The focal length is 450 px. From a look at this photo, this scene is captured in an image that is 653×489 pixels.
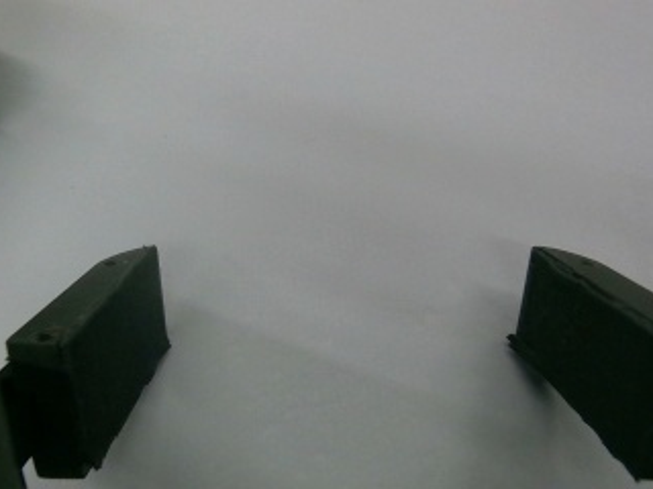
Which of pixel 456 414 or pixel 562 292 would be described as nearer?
pixel 562 292

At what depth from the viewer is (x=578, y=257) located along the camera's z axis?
3.47 inches

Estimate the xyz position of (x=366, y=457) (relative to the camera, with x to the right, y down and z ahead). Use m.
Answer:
(0.009, 0.050, 0.104)

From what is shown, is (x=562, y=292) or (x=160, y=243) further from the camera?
(x=160, y=243)

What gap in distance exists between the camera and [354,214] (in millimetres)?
132

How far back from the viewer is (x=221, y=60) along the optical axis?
6.25 inches

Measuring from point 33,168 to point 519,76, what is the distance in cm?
16.6

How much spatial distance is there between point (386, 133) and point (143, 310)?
96 mm

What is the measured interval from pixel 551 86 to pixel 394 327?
0.342ft

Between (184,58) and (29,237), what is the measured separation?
0.082 metres

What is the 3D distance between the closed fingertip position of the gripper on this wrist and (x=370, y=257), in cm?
1.7

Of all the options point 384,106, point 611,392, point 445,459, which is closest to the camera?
point 611,392

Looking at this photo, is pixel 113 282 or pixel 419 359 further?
pixel 419 359

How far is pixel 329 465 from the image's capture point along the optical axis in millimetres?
103

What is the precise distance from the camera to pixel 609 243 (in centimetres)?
12.9

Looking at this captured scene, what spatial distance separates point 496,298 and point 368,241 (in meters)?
0.038

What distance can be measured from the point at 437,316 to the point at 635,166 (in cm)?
8.3

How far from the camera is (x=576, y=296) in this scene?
0.261ft

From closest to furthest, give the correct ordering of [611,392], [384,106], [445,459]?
[611,392]
[445,459]
[384,106]

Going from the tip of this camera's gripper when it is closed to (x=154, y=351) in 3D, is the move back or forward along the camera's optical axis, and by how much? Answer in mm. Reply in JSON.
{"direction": "back", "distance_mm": 22}

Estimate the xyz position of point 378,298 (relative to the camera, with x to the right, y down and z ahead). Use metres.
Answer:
(0.014, 0.015, 0.121)

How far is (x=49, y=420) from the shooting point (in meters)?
0.063

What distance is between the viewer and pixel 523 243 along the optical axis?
0.424 feet

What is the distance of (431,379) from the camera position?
0.112 meters

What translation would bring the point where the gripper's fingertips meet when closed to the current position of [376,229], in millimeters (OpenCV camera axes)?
(11, -11, 18)

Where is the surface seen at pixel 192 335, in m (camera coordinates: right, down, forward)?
(-0.035, 0.023, 0.113)

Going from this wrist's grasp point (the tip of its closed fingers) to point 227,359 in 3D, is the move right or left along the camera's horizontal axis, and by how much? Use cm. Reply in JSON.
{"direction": "left", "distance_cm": 2.9}
